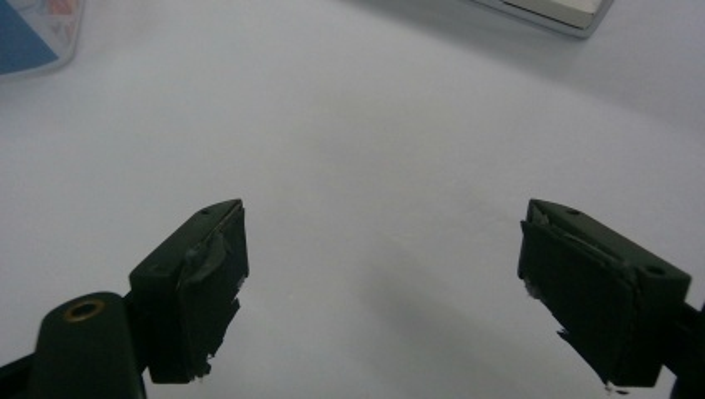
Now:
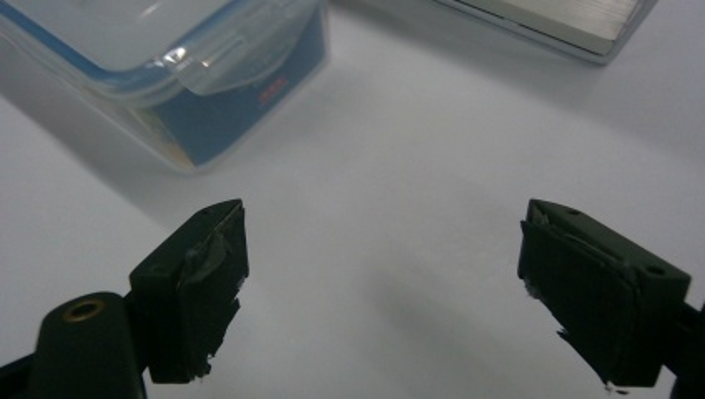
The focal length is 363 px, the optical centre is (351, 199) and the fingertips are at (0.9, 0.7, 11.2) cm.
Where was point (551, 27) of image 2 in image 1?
[530, 2]
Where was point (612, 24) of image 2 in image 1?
out of view
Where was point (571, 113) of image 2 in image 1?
[554, 85]
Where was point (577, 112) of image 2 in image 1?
[563, 83]
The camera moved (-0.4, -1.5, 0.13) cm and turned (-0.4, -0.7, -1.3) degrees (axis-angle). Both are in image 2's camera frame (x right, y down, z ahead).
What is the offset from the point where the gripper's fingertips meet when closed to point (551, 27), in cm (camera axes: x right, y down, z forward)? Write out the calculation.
In image 1: (530, 2)
Lens distortion: small
Corrected for the turn = (530, 2) rotated by (0.4, 0.7, 1.3) degrees = (541, 2)
Shift in y = 2 - 27 = -25 px
Pixels from centre = 2 - 199 = -197 px
Depth = (focal length * move down - pixels from centre * move ahead) / shift = (363 * (-1.5) - (-197) * 0.13) / (-25) = (-544.5 - (-25.61)) / (-25) = -518.89 / (-25) = 20.8 cm
Right of the camera = (x - centre x) * depth / focal length = (551 - 351) * 20.8 / 363 = 11.5 cm
Down from the camera = (y - centre y) * depth / focal length = (27 - 199) * 20.8 / 363 = -9.9 cm
From the fingertips = (right, down, depth) - fingertips = (11.5, -9.9, 20.8) - (0.9, 0.7, 11.2) = (10.6, -10.6, 9.6) cm
Between the fingers? no
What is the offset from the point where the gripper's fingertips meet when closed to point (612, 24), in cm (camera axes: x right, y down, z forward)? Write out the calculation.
In image 1: out of view, so can't triangulate
Estimated depth: about 19.8 cm
Right of the camera: about 14.4 cm
Down from the camera: about -9.7 cm
From the fingertips = (right, down, depth) - fingertips = (14.4, -9.7, 19.8) - (0.9, 0.7, 11.2) = (13.5, -10.4, 8.6) cm
Between the fingers? no
